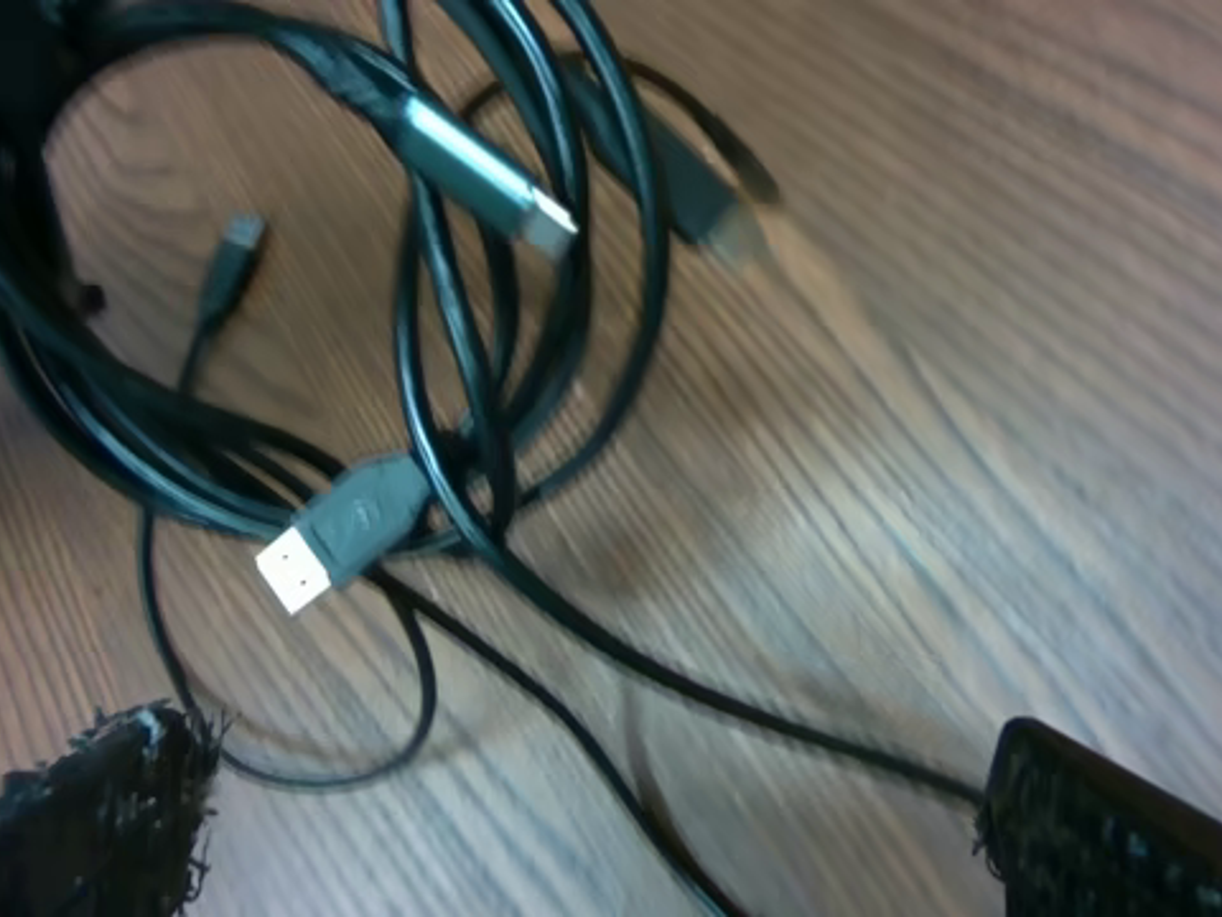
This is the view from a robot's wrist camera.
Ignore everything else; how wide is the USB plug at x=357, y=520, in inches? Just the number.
0.6
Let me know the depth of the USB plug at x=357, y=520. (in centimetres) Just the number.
15.1
